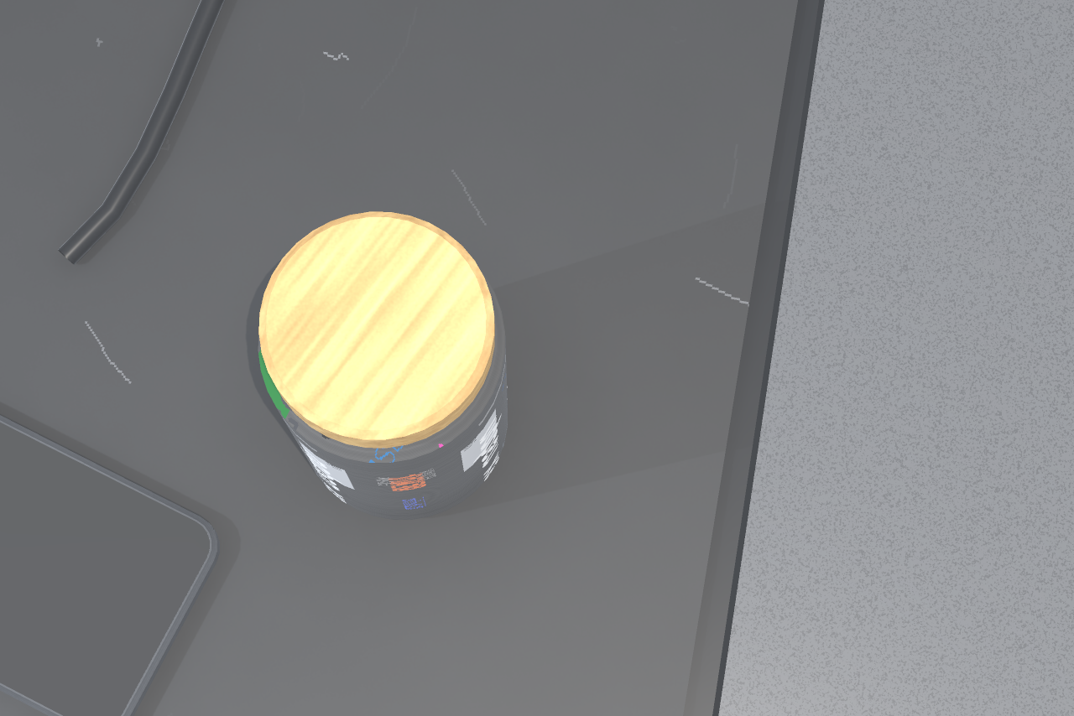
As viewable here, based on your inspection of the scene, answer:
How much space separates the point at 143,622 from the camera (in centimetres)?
58.4

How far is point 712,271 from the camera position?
618mm

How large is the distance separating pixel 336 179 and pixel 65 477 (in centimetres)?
12.4

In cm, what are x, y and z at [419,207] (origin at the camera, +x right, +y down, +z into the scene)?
(-3.7, -4.7, 62.2)

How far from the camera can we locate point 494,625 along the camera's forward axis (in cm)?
59.2

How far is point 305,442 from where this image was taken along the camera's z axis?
507 millimetres

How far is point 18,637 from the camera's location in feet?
1.911

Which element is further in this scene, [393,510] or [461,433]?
[393,510]

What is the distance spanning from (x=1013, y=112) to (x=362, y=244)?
922 mm

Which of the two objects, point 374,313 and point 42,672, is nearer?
point 374,313

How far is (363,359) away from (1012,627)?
0.856 m

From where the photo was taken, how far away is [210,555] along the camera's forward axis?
1.931 feet

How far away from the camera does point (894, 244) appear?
1305 mm

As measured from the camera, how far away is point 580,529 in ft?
1.966

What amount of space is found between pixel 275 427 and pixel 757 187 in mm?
168

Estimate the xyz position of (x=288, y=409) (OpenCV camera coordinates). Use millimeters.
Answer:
(-62, 13, 498)

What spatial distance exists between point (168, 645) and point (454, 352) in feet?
0.524

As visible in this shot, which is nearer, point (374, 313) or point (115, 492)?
point (374, 313)

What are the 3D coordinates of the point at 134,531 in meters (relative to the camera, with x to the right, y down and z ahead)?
(-0.120, 0.051, 0.590)

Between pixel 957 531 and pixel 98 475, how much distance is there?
30.82 inches

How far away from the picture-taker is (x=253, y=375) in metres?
0.609
